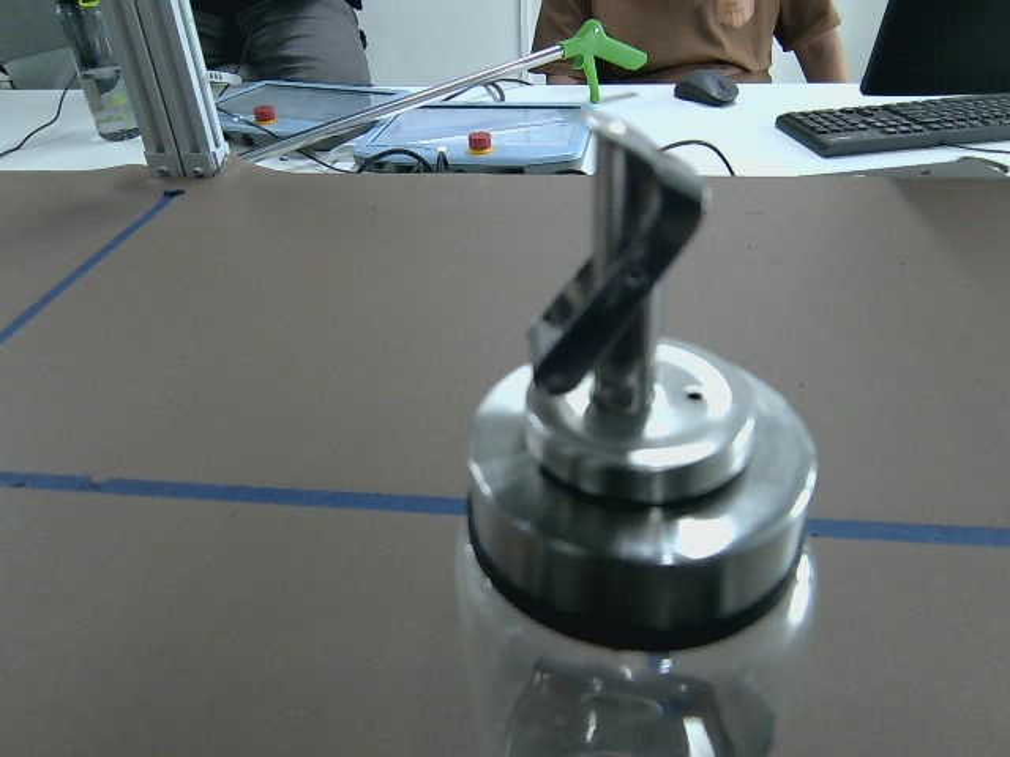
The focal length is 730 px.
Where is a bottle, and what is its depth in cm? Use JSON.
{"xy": [636, 566], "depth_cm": 9.2}
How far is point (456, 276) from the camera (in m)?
0.50
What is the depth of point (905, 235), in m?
0.53
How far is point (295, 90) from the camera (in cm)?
117.7
